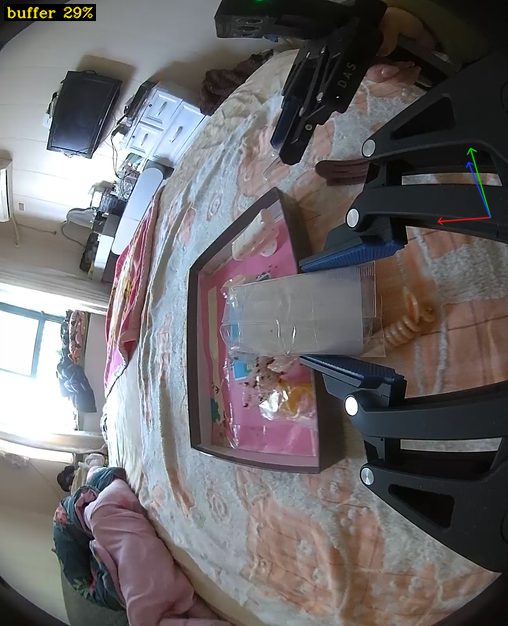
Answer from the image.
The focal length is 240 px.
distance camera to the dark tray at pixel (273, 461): 20.5 centimetres.
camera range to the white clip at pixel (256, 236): 27.7 centimetres.
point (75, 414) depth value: 203.1 centimetres.
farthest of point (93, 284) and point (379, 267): Point (93, 284).
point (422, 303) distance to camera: 14.6 centimetres.
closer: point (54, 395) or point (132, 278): Point (132, 278).
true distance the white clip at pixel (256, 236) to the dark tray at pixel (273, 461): 24.8 centimetres.
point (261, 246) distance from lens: 29.2 centimetres.
